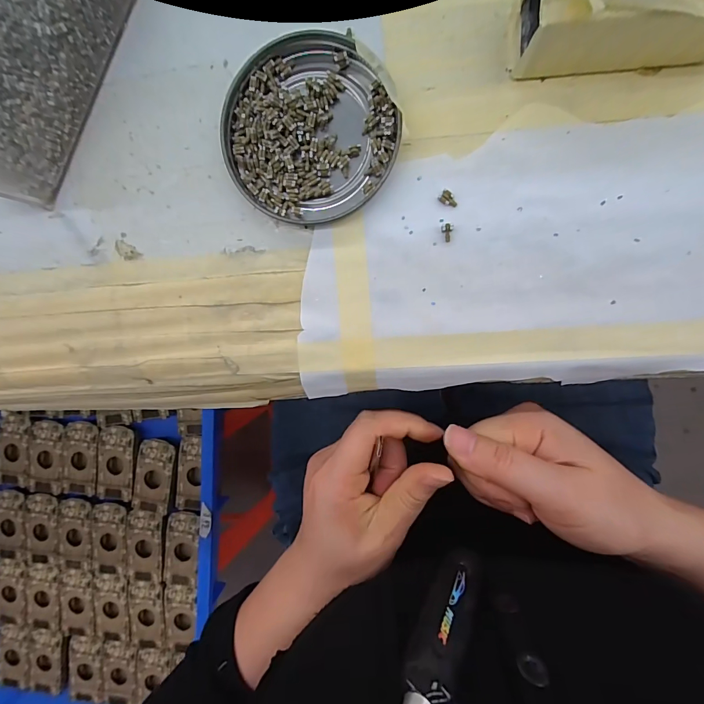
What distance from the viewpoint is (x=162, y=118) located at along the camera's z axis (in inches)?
7.34

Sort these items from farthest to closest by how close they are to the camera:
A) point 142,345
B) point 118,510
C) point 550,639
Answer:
point 118,510 → point 142,345 → point 550,639

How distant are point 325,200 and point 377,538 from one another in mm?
174

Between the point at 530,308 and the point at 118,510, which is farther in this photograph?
the point at 118,510

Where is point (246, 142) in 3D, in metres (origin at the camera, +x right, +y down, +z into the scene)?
(-0.048, -0.096, 0.176)

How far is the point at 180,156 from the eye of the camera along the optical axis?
0.615 feet

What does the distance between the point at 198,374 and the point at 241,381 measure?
0.022m

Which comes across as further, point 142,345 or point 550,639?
point 142,345

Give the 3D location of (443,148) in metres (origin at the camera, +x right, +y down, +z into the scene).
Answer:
(0.041, -0.091, 0.172)

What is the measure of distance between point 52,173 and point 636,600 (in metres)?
0.339

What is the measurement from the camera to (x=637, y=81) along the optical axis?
16.1cm

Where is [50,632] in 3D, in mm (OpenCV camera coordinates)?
(-430, 401, 547)

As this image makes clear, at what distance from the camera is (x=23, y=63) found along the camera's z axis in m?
0.172

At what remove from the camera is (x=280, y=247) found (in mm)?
186

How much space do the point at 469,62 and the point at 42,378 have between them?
260mm

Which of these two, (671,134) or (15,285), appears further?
(15,285)

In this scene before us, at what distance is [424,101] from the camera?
172mm

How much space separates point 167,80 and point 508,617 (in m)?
0.291

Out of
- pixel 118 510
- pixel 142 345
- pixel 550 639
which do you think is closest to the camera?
pixel 550 639

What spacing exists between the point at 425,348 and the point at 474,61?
5.02 inches

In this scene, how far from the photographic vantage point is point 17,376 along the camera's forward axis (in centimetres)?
20.6

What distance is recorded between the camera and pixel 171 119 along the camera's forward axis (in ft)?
0.610

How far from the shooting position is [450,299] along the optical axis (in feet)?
0.581
